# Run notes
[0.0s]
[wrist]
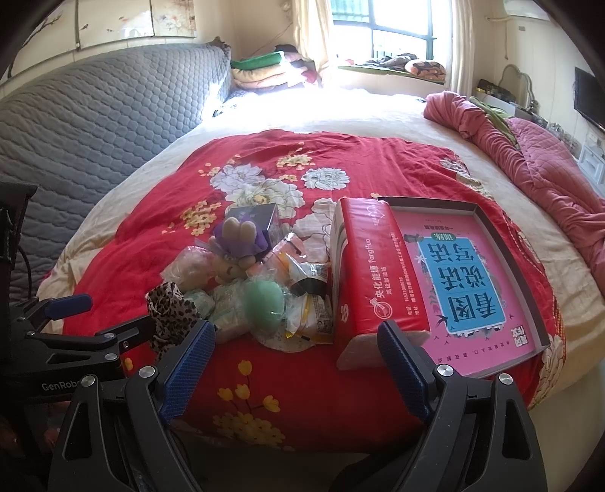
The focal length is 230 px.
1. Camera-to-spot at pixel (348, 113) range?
92.1 cm.
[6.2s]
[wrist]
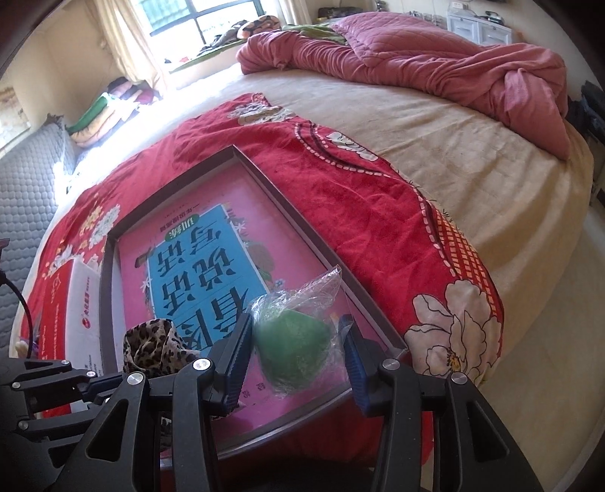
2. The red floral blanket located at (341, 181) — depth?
23.0 cm.
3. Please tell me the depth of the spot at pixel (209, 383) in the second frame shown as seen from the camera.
7.0 cm.
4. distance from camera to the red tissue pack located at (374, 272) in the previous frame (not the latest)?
20.2 cm.
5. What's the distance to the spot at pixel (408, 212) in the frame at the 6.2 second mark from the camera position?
18.3 cm.
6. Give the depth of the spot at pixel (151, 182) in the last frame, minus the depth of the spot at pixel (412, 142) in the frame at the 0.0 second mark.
-25.9 cm.
